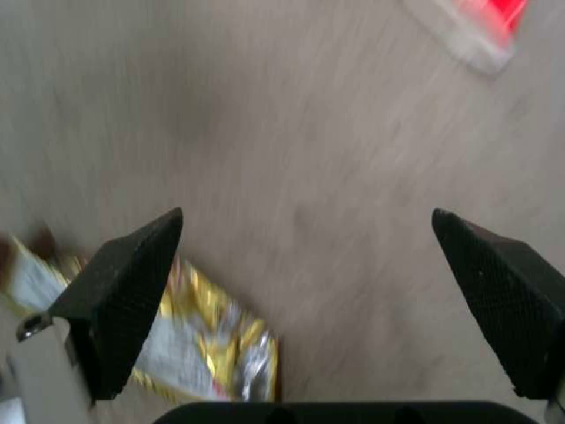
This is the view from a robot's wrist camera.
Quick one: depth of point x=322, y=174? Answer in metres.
0.210 m.
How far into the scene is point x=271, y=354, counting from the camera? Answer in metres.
Estimated at 0.193 m.
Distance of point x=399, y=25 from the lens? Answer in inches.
It's roughly 9.0 in from the lens.
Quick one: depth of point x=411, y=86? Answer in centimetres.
About 22.6 cm from the camera.
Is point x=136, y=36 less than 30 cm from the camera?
yes
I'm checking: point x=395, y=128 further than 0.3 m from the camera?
no
